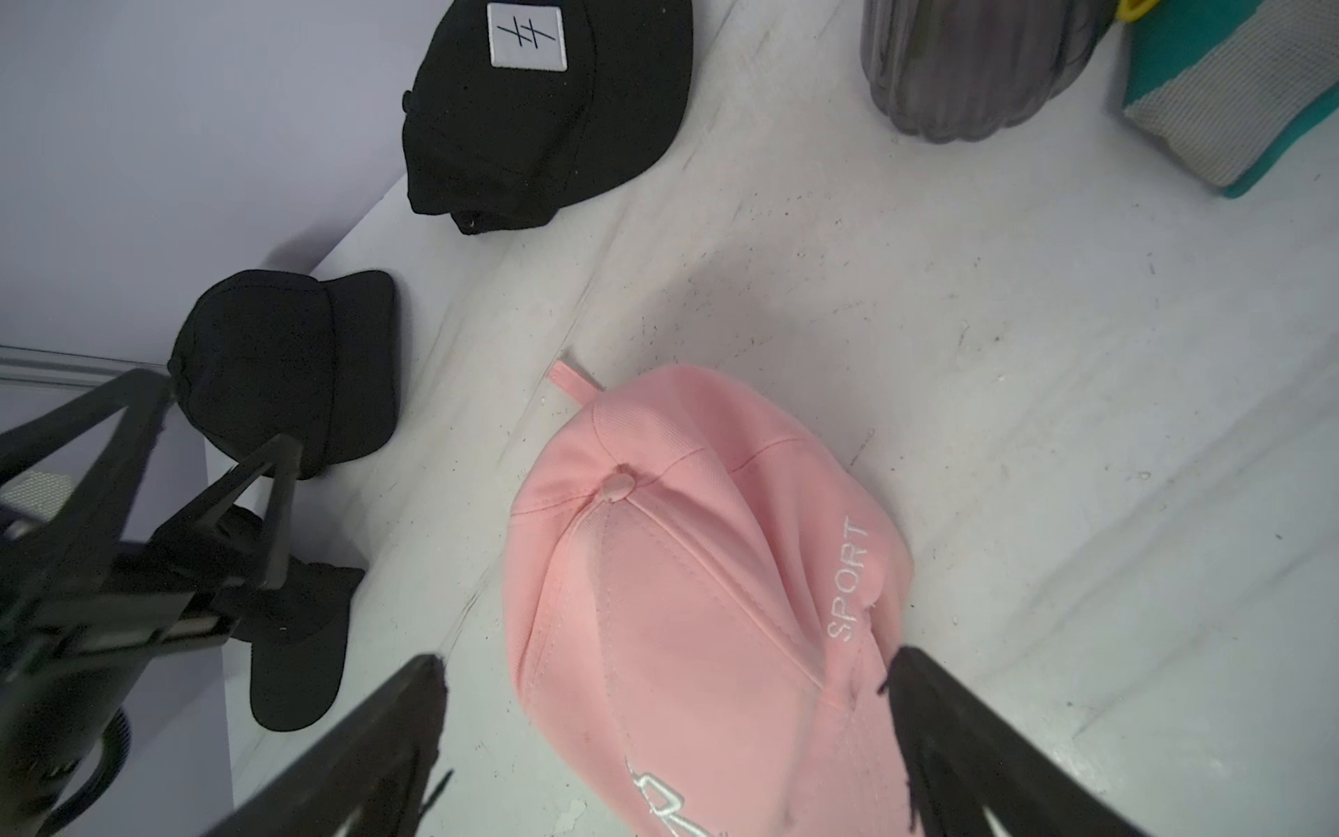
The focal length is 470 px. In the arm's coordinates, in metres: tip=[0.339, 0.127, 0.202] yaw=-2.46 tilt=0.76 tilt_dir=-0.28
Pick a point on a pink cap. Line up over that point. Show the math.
Pink cap: at (704, 556)
Spot straight below the gripper: (773, 595)
Gap right in the image ≈ -0.023 m
Gap up in the image ≈ 0.012 m
Image right, in the arm's axes = (cos(yaw), sin(yaw)) = (cos(-2.46), sin(-2.46)) = (-0.777, -0.630)
Image up, in the arm's axes = (-sin(yaw), cos(yaw)) = (0.630, -0.777)
Move = gap right × image right + gap up × image up = -0.023 × (-0.777, -0.630) + 0.012 × (0.630, -0.777) = (0.025, 0.005) m
New position = tip + move = (0.339, 0.127) + (0.025, 0.005) = (0.364, 0.132) m
Distance to move = √(0.025² + 0.005²) = 0.025 m
Lined up to begin with (within 0.02 m)? 0.025 ≥ 0.02, so no
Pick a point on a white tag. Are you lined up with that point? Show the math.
White tag: at (527, 44)
Spot straight below the gripper: (773, 595)
Gap right in the image ≈ -0.174 m
Gap up in the image ≈ 0.315 m
Image right, in the arm's axes = (cos(yaw), sin(yaw)) = (cos(-2.46), sin(-2.46)) = (-0.777, -0.630)
Image up, in the arm's axes = (-sin(yaw), cos(yaw)) = (0.630, -0.777)
Move = gap right × image right + gap up × image up = -0.174 × (-0.777, -0.630) + 0.315 × (0.630, -0.777) = (0.334, -0.135) m
New position = tip + move = (0.339, 0.127) + (0.334, -0.135) = (0.673, -0.008) m
Distance to move = √(0.334² + (-0.135)²) = 0.360 m
Lined up (within 0.02 m)? 0.360 ≥ 0.02, so no
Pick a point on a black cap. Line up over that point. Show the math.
Black cap: at (518, 141)
Spot straight below the gripper: (773, 595)
Gap right in the image ≈ -0.185 m
Gap up in the image ≈ 0.254 m
Image right, in the arm's axes = (cos(yaw), sin(yaw)) = (cos(-2.46), sin(-2.46)) = (-0.777, -0.630)
Image up, in the arm's axes = (-sin(yaw), cos(yaw)) = (0.630, -0.777)
Move = gap right × image right + gap up × image up = -0.185 × (-0.777, -0.630) + 0.254 × (0.630, -0.777) = (0.304, -0.081) m
New position = tip + move = (0.339, 0.127) + (0.304, -0.081) = (0.643, 0.046) m
Distance to move = √(0.304² + (-0.081)²) = 0.315 m
Lined up to begin with (within 0.02 m)? 0.315 ≥ 0.02, so no
